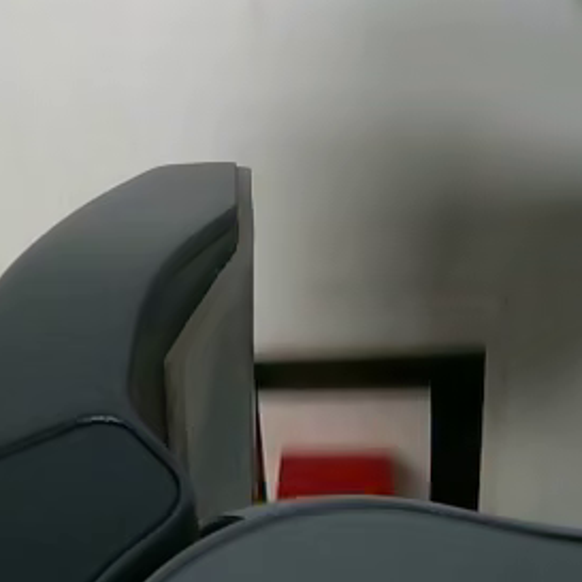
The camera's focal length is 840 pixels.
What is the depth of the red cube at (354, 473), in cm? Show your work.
Real span ≈ 4.2 cm
Endpoints: (277, 475), (397, 472)
Span in pixels = √((397 − 277)² + (475 − 472)²) = 120 px
Distance from the camera = focal length × real span / span in pixels = 840 × 4.2 / 120 = 29.4 cm
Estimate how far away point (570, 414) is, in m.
0.29
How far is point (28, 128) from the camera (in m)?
0.27
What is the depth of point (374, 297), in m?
0.28
